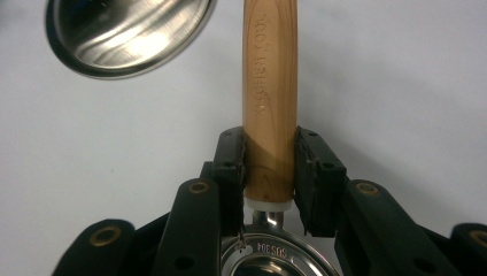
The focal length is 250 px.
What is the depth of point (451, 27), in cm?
15.3
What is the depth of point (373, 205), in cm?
6.4
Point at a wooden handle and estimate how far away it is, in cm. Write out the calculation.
Location: (269, 14)
Endpoints: (244, 101), (295, 101)
Size in pixels = 295 - 244 = 51 px
True size ≈ 2.0 cm
Distance = focal length × true size / size in pixels = 250 × 2.0 / 51 = 9.8 cm
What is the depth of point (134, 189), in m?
0.16
